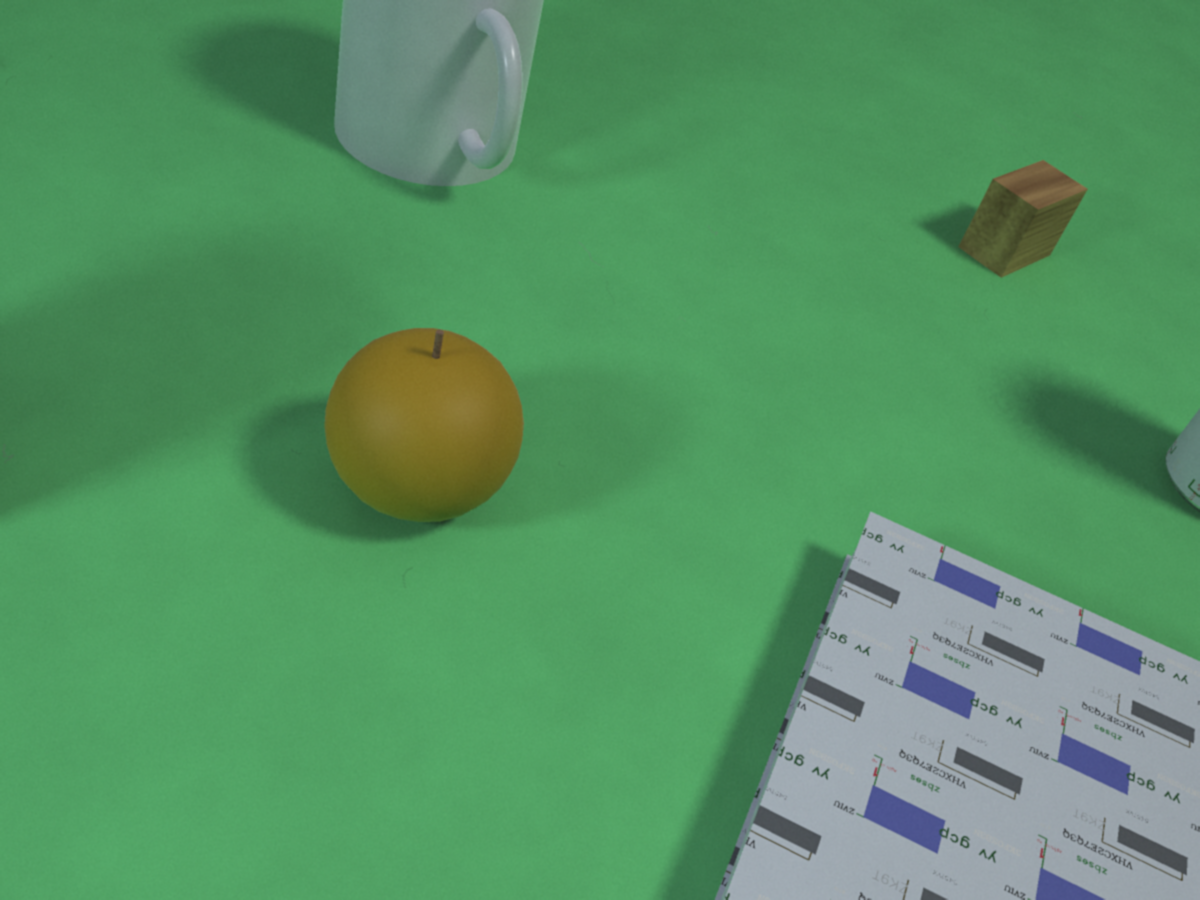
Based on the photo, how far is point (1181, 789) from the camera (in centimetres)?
37.5

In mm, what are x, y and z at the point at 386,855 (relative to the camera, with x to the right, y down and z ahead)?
(-58, 111, 332)

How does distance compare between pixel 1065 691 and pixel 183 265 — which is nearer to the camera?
pixel 1065 691

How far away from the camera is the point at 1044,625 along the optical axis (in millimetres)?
413

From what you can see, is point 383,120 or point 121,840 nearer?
point 121,840

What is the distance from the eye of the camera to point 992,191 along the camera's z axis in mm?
603

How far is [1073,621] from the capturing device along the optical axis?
41.7cm

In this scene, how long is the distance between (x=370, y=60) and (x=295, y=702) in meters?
0.300

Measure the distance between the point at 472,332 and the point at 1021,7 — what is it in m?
0.603

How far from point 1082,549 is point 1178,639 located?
1.89 inches

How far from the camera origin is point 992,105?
762 mm

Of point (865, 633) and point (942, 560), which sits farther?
point (942, 560)

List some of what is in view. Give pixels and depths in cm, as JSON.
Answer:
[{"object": "mug", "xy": [434, 85], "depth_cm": 53.1}]

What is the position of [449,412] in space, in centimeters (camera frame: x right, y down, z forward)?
(-4.7, -1.2, 38.0)

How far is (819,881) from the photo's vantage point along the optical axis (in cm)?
32.7

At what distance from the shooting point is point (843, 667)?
0.381m

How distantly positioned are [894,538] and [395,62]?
0.293 m

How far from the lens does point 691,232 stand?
58.5 centimetres
